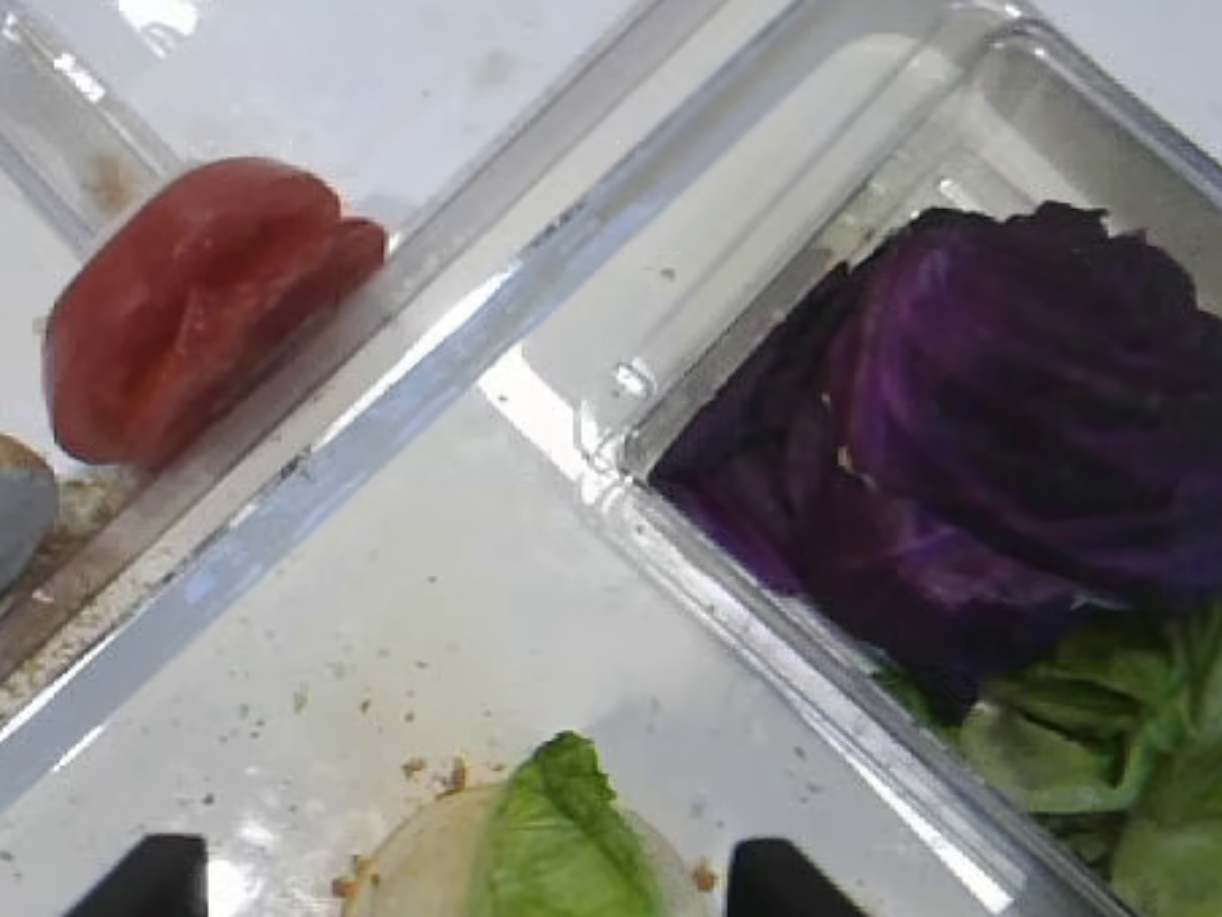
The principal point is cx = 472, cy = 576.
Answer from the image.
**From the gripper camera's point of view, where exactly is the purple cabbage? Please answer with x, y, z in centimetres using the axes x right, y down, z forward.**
[11.3, -3.1, 28.7]

